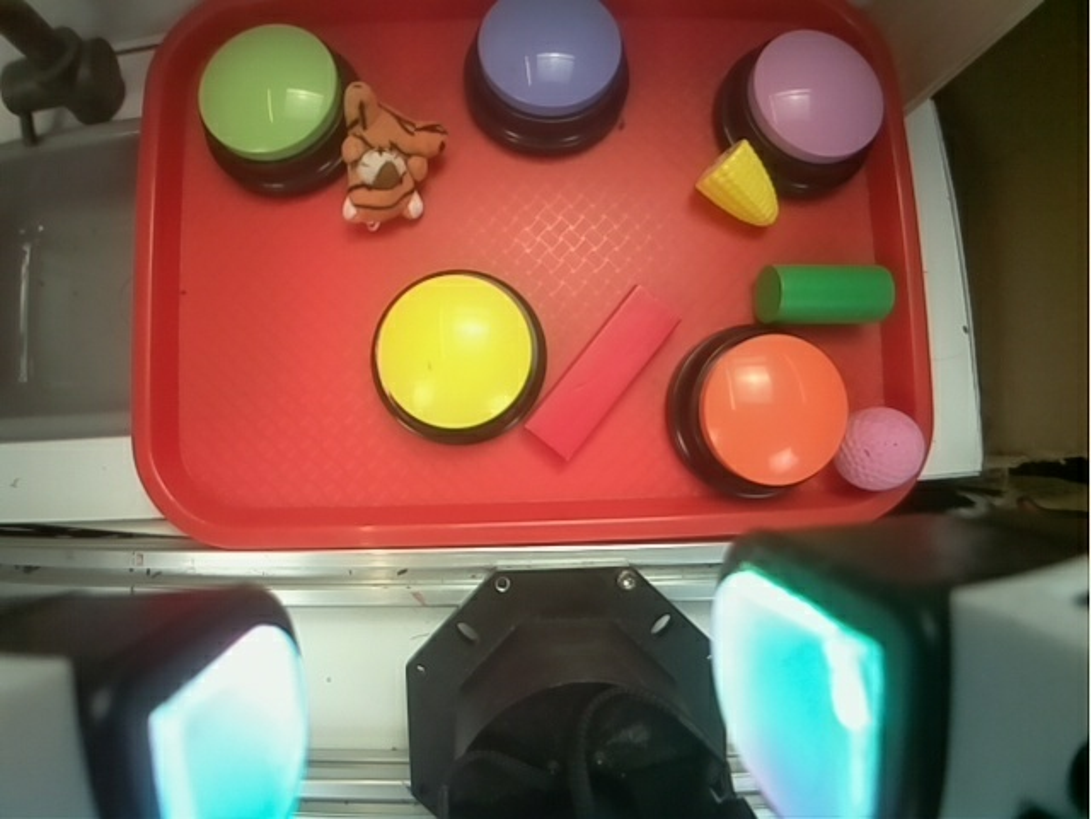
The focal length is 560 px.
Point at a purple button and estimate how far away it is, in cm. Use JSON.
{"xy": [815, 92], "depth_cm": 26.3}
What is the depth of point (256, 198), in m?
0.294
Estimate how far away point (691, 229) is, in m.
0.297
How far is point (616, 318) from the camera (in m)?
0.283
